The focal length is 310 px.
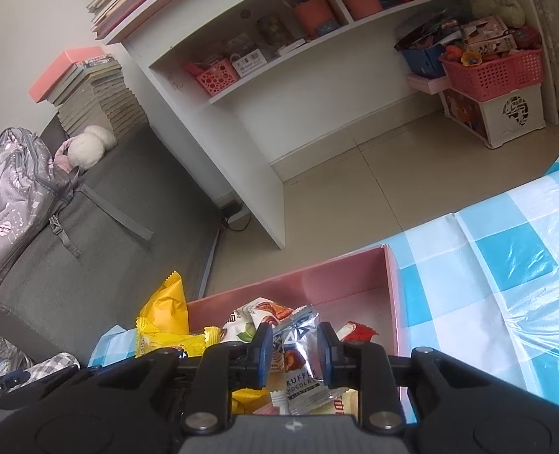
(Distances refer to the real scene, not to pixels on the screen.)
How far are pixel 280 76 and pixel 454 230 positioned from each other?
0.942 m

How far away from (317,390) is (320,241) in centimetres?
71.9

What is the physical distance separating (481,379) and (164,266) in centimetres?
81.8

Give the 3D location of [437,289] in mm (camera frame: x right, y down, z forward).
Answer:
(119, 45, 211)

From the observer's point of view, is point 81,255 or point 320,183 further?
point 320,183

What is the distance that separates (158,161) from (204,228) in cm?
28.3

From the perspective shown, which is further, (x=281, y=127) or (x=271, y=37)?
(x=281, y=127)

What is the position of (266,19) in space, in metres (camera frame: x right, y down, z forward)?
(-0.046, -0.656, 0.819)

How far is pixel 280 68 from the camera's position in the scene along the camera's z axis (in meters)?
0.986

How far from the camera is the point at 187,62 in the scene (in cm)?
80.2

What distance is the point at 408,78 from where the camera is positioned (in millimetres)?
966

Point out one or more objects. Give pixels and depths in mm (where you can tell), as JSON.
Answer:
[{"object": "silver truffle chocolate packet", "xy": [302, 362], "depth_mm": 157}, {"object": "pink box", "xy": [391, 282], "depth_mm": 181}, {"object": "red candy", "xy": [358, 330], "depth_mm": 180}, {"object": "grey sofa", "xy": [65, 223], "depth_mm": 547}, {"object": "white nut packet", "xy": [253, 320]}]

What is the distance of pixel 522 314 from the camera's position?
0.504 ft

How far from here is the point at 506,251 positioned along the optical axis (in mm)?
194

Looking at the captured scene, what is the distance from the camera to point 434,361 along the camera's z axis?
7.6 cm

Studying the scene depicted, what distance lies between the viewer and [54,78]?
66.6 cm

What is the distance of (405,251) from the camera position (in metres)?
0.256
